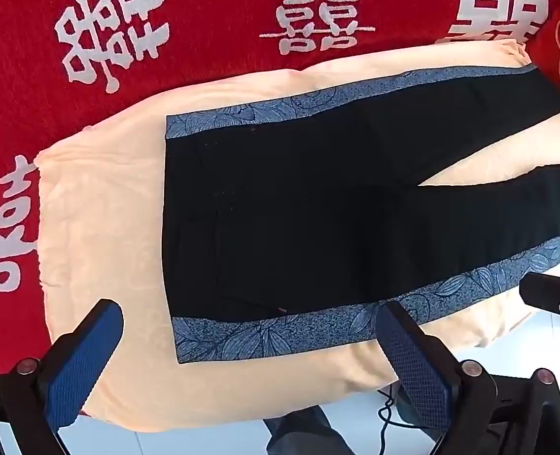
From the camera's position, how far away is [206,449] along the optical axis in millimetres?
771

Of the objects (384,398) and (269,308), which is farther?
(384,398)

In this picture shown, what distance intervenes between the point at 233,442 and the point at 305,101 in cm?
96.8

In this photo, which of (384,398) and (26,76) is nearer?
(26,76)

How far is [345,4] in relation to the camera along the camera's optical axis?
0.383 m

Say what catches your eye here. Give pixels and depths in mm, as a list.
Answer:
- red bedspread (13,85): 316 mm

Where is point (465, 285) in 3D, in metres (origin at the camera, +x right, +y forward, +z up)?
(0.247, 0.341, -0.078)

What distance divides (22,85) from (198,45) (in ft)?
1.049

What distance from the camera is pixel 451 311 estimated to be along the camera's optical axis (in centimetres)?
34.5

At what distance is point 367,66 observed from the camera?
47.3cm

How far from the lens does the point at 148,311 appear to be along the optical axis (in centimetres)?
39.3

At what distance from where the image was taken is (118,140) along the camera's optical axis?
45.5cm

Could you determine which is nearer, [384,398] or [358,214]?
[358,214]

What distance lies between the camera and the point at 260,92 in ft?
1.564

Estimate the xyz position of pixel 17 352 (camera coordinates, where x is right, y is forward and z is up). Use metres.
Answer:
(-0.487, 0.374, -0.254)

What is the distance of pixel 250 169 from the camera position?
0.427 metres

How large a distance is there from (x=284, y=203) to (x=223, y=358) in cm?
22.7

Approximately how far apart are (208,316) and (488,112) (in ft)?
1.915
